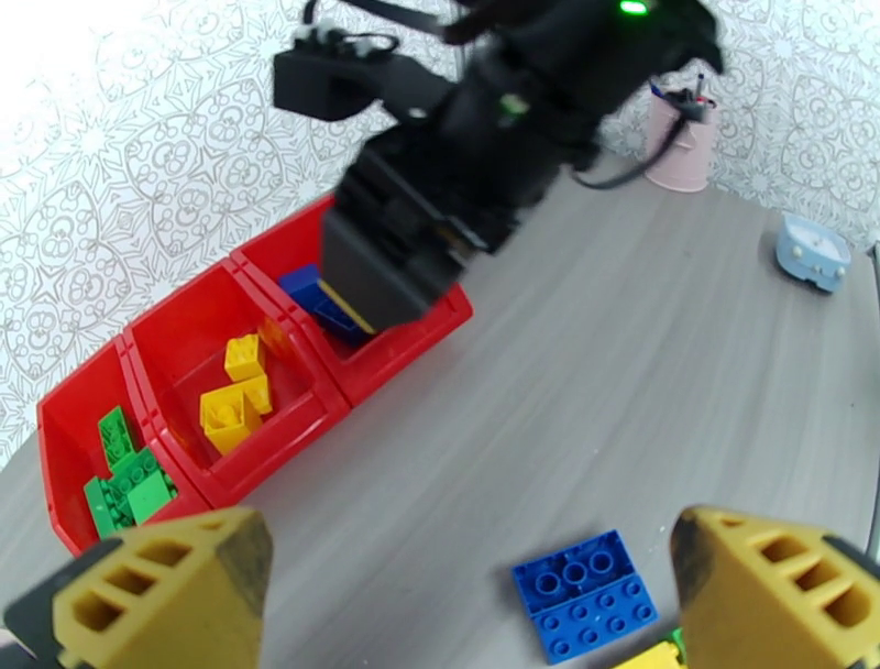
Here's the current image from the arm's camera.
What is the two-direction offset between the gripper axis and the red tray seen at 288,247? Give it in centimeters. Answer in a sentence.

To line the gripper up with the red tray seen at 288,247 in its own frame, it should move 15.7 cm to the left and 3.7 cm down.

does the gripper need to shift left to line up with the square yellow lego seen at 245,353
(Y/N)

Y

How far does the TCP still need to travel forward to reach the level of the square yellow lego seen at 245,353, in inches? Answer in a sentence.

The remaining forward travel before the fingers are even with the square yellow lego seen at 245,353 is 9.6 in.

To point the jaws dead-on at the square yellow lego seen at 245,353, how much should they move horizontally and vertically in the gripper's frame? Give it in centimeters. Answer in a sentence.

To line the gripper up with the square yellow lego seen at 245,353 in its own frame, it should move 17.9 cm to the left and 10.1 cm down.

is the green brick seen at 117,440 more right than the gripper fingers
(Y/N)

N

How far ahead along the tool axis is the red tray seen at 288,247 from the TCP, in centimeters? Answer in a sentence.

The axial distance from the jaws to the red tray seen at 288,247 is 32.6 cm.

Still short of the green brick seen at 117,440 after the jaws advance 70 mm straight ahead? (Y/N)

Y

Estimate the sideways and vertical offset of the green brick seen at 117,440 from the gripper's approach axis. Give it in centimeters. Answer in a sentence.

To line the gripper up with the green brick seen at 117,440 in its own frame, it should move 29.0 cm to the left and 13.8 cm down.

